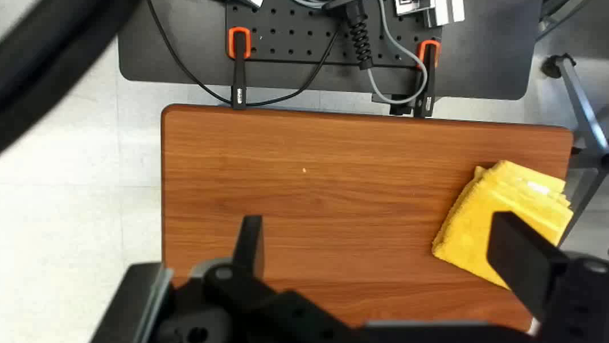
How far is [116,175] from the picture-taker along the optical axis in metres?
1.278

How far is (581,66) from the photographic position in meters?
1.382

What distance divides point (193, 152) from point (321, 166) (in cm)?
17.8

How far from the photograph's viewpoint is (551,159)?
65.7 centimetres

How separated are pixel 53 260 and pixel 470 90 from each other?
51.10 inches

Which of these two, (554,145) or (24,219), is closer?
(554,145)

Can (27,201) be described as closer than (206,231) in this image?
No

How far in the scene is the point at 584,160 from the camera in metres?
1.371

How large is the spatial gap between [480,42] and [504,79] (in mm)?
70

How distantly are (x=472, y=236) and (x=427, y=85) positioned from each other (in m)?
0.241

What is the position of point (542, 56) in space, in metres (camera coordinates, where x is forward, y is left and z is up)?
(1.356, -0.768, 0.371)

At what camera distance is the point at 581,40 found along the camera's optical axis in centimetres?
136.3

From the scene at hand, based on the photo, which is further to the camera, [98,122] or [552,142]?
[98,122]

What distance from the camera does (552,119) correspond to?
1.419 metres

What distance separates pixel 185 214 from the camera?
0.580 m

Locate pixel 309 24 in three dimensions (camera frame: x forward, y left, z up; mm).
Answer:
(579, -7, 202)

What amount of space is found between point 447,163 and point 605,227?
1.272 metres

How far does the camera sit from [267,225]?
607 mm

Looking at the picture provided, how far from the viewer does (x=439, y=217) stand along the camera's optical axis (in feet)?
2.137

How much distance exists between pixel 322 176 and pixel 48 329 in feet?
4.085

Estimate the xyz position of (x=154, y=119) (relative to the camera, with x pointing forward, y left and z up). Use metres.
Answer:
(1.259, 0.449, 0.154)
